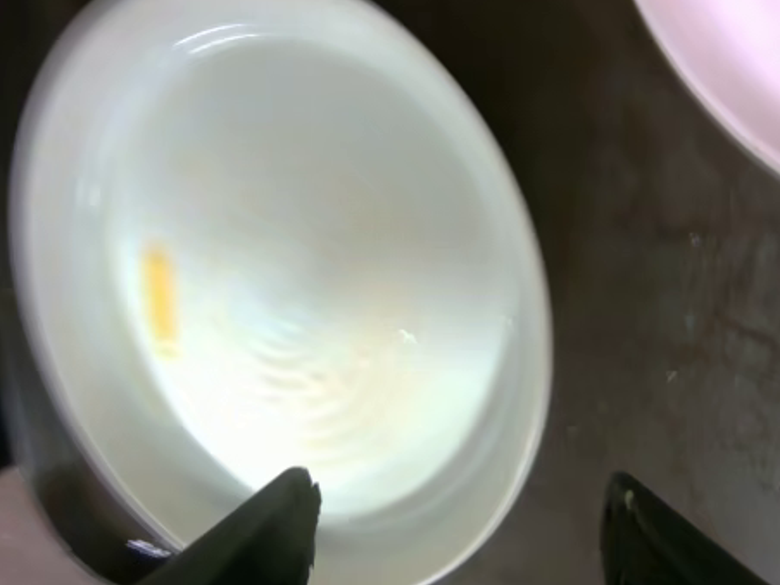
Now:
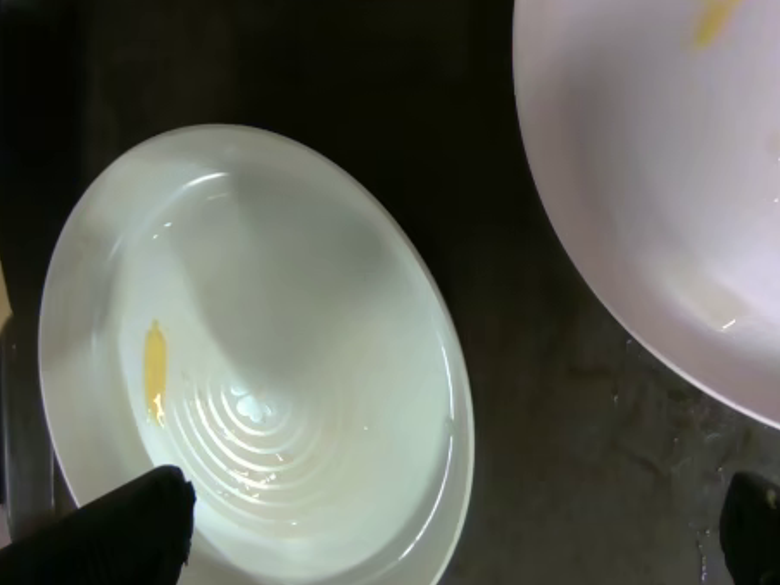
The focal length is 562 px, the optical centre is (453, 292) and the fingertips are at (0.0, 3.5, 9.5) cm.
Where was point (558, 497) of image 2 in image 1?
[648, 391]
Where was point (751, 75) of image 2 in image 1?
out of view
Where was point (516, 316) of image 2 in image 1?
[588, 168]
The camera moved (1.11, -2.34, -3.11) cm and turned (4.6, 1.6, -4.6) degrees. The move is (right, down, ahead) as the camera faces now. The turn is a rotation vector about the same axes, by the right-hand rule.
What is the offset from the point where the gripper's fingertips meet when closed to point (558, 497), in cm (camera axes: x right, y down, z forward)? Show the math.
In image 1: (648, 391)
Lens distortion: small
Corrected for the turn = (648, 391) rotated by (-4.6, -1.6, 4.6) degrees = (624, 452)
Parallax in x = 624 - 558 = 66 px
Pixels from centre = 624 - 453 = 171 px
Depth = (focal length * move right - pixels from centre * move ahead) / parallax = (562 * 1.11 - 171 * (-3.11)) / 66 = (623.82 - (-531.81)) / 66 = 1155.63 / 66 = 17.5 cm
Right of the camera = (x - centre x) * depth / focal length = (558 - 453) * 17.5 / 562 = 3.3 cm
Down from the camera = (y - centre y) * depth / focal length = (497 - 292) * 17.5 / 562 = 6.4 cm
From the fingertips = (right, down, depth) - fingertips = (3.3, 6.4, 17.5) - (0.0, 3.5, 9.5) = (3.3, 2.9, 8.0) cm
Would closing now pinch that exact spot? no
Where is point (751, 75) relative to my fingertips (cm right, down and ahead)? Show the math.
In image 1: out of view, so can't triangulate
Depth by eye ≈ 13.5 cm
Right of the camera = (x - centre x) * depth / focal length = (751 - 453) * 13.5 / 562 = 7.2 cm
Down from the camera = (y - centre y) * depth / focal length = (75 - 292) * 13.5 / 562 = -5.2 cm
From the fingertips = (right, down, depth) - fingertips = (7.2, -5.2, 13.5) - (0.0, 3.5, 9.5) = (7.2, -8.7, 4.0) cm
Would closing now pinch that exact spot? no
